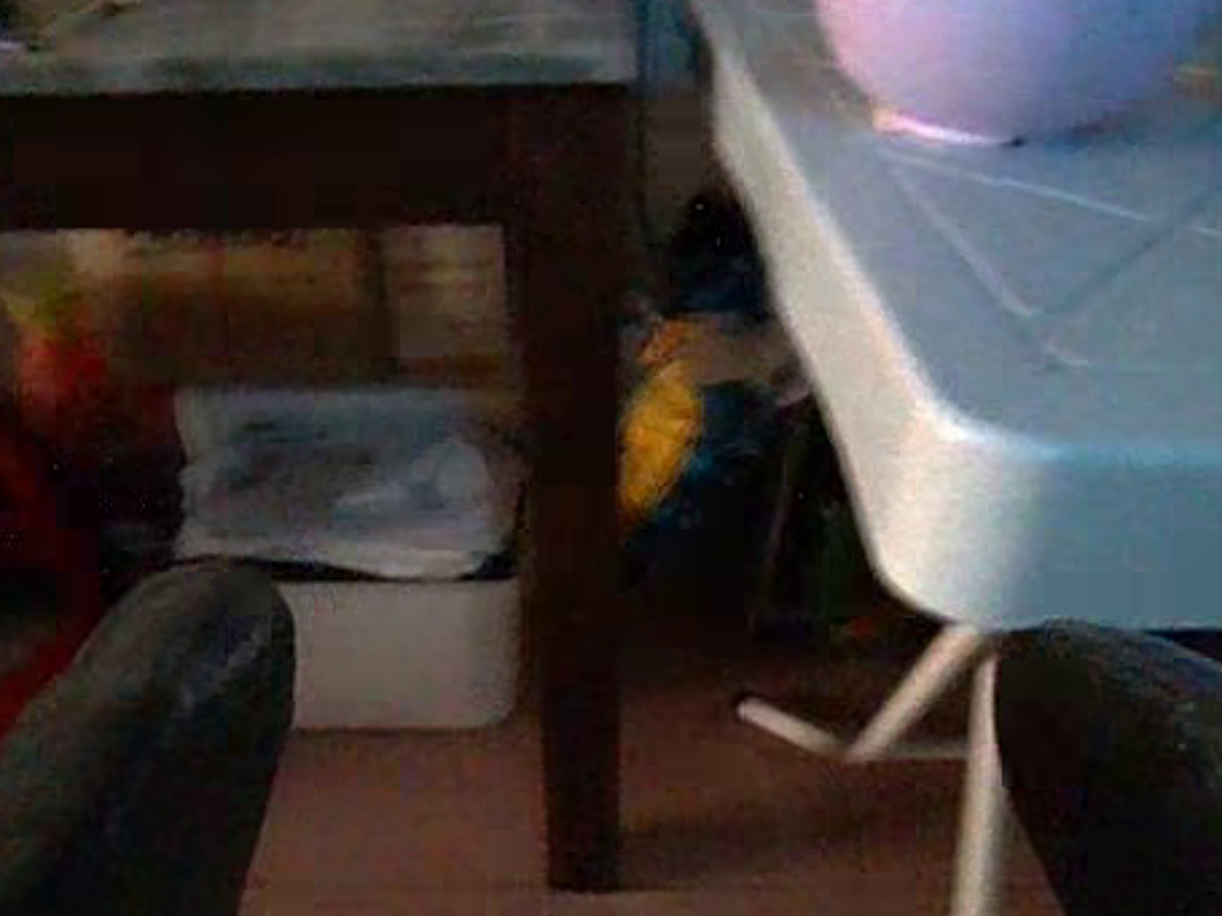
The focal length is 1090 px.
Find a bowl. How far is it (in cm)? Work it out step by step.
Pixel: (976, 33)
Opposite edges: (825, 36), (1196, 36)
Apparent size = 1196 - 825 = 371 px
Physical size ≈ 11.4 cm
Depth = focal length × physical size / apparent size = 1090 × 11.4 / 371 = 33.5 cm
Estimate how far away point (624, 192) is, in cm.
58.7
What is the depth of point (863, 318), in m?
0.258
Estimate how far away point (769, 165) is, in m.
0.385
